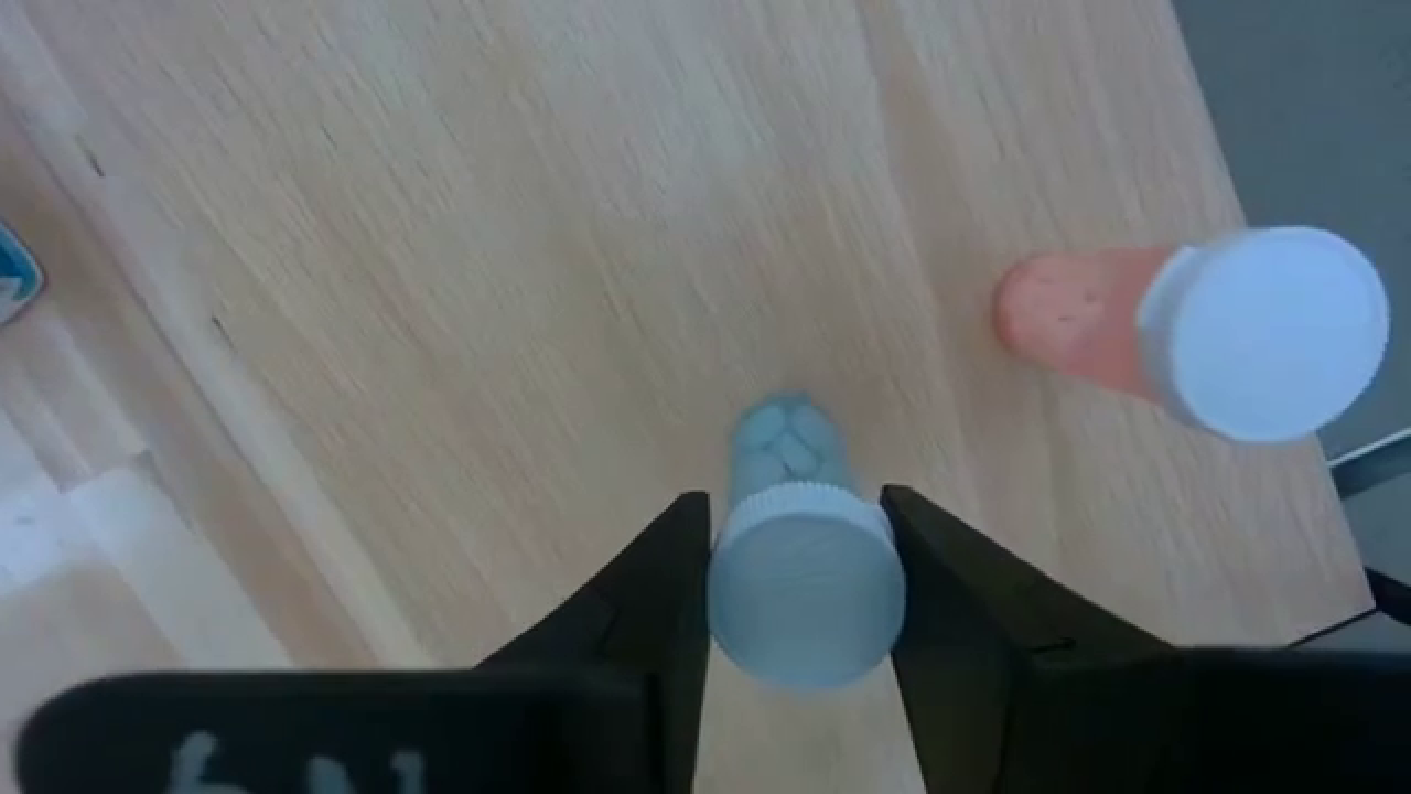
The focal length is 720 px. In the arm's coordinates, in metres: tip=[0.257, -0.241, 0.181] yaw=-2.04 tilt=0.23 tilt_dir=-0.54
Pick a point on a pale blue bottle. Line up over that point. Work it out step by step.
Pale blue bottle: pixel (799, 561)
Spot straight below the gripper: (783, 525)
Error right in the image ~ 0.000 m
Error up in the image ~ 0.002 m
Image right, in the arm's axes = (cos(yaw), sin(yaw)) = (cos(-2.04), sin(-2.04)) = (-0.452, -0.892)
Image up, in the arm's axes = (-sin(yaw), cos(yaw)) = (0.892, -0.452)
Move = error right * image right + error up * image up = 0.000 * (-0.452, -0.892) + 0.002 * (0.892, -0.452) = (0.002, -0.001) m
New position = tip + move = (0.257, -0.241) + (0.002, -0.001) = (0.259, -0.242) m
Length of the move = sqrt(0.002**2 + (-0.001)**2) = 0.002 m
Lined up before the move (within 0.02 m)? 0.002 < 0.02, so yes
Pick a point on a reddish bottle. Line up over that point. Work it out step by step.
Reddish bottle: pixel (1202, 327)
Spot straight below the gripper: (783, 525)
Error right in the image ~ 0.049 m
Error up in the image ~ 0.030 m
Image right, in the arm's axes = (cos(yaw), sin(yaw)) = (cos(-2.04), sin(-2.04)) = (-0.452, -0.892)
Image up, in the arm's axes = (-sin(yaw), cos(yaw)) = (0.892, -0.452)
Move = error right * image right + error up * image up = 0.049 * (-0.452, -0.892) + 0.030 * (0.892, -0.452) = (0.005, -0.057) m
New position = tip + move = (0.257, -0.241) + (0.005, -0.057) = (0.262, -0.298) m
Length of the move = sqrt(0.005**2 + (-0.057)**2) = 0.057 m
Lined up before the move (within 0.02 m)? 0.057 >= 0.02, so no
